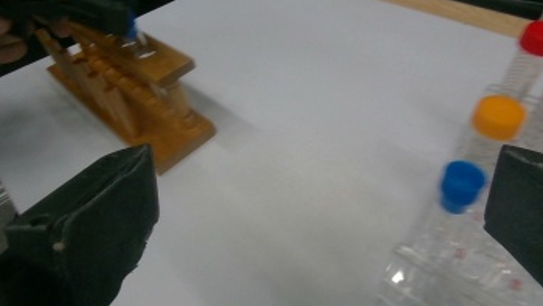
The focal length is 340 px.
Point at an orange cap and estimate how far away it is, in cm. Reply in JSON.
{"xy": [500, 112], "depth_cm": 15.3}
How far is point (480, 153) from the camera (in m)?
0.17
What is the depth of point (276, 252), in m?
0.24
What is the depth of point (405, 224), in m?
0.25
